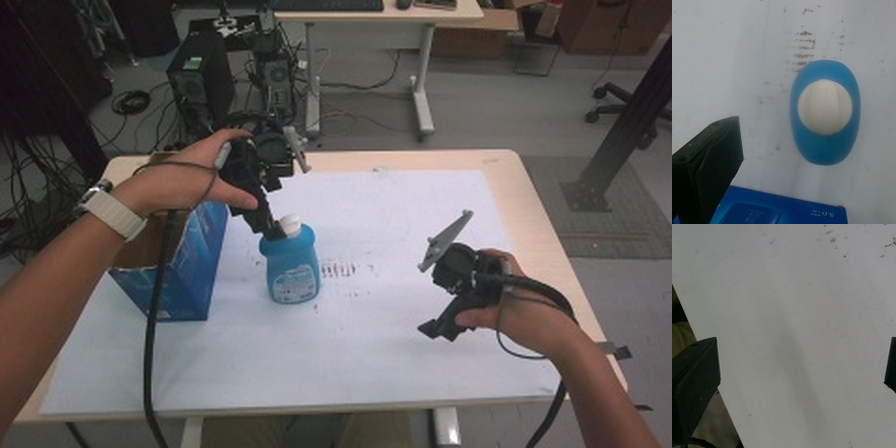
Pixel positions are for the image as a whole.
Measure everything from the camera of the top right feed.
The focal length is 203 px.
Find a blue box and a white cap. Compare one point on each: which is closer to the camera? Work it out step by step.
Blue box: at (780, 211), depth ≈ 27.8 cm
White cap: at (823, 106), depth ≈ 11.7 cm
Compare the depths: 11.7 < 27.8
Closer to the camera: white cap
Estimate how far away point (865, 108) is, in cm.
30.3
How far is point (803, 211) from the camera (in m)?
0.286
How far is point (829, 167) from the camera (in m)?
0.312
